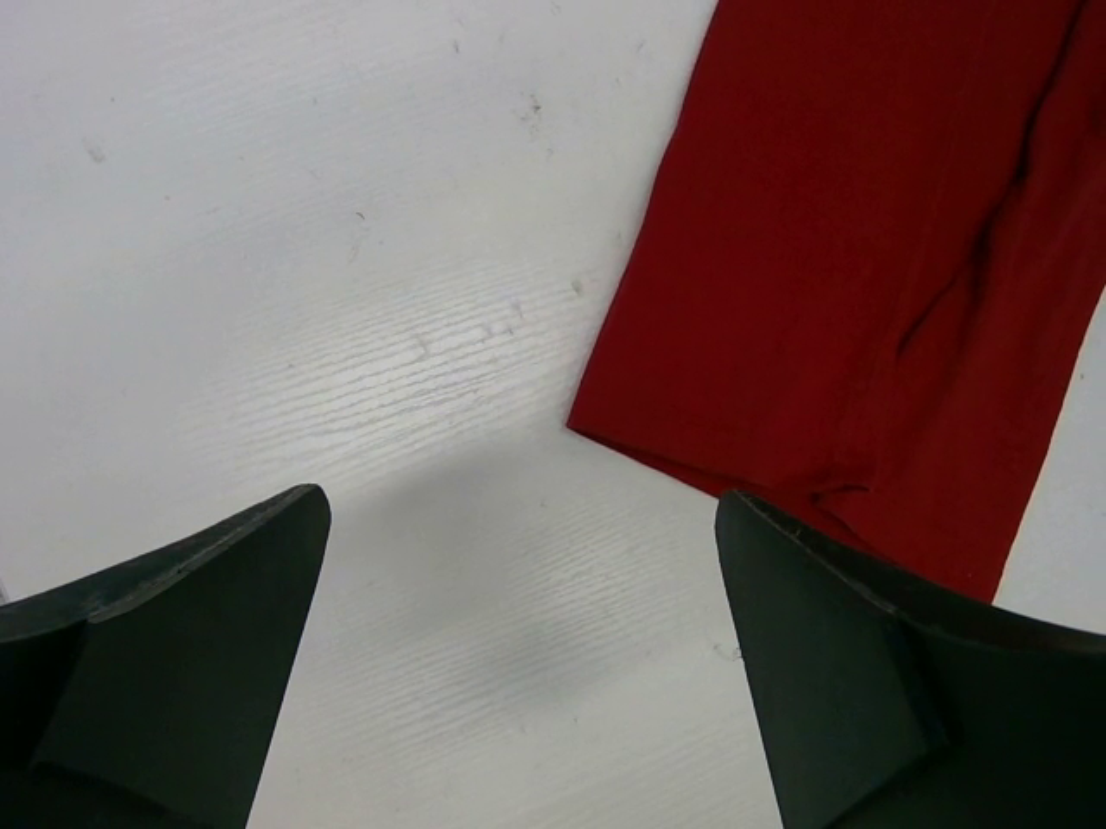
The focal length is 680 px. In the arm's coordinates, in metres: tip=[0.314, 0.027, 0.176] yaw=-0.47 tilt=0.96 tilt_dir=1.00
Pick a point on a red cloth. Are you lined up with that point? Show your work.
Red cloth: at (861, 289)
Where the gripper would land, going straight down: (485, 486)
Error right in the image ≈ 0.181 m
Error up in the image ≈ 0.096 m
Image right, in the arm's axes = (cos(yaw), sin(yaw)) = (cos(-0.47), sin(-0.47)) = (0.892, -0.453)
Image up, in the arm's axes = (-sin(yaw), cos(yaw)) = (0.453, 0.892)
Move = error right * image right + error up * image up = 0.181 * (0.892, -0.453) + 0.096 * (0.453, 0.892) = (0.205, 0.004) m
New position = tip + move = (0.314, 0.027) + (0.205, 0.004) = (0.519, 0.031) m
Distance to move = sqrt(0.205^2 + 0.004^2) = 0.205 m
Lined up (within 0.02 m)? 0.205 >= 0.02, so no
